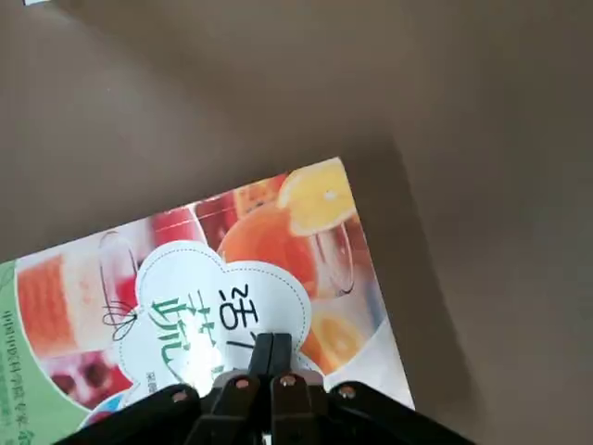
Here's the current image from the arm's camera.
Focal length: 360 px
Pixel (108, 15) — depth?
25.9 cm
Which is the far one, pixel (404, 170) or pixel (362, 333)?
pixel (404, 170)
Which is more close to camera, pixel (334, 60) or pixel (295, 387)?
pixel (295, 387)
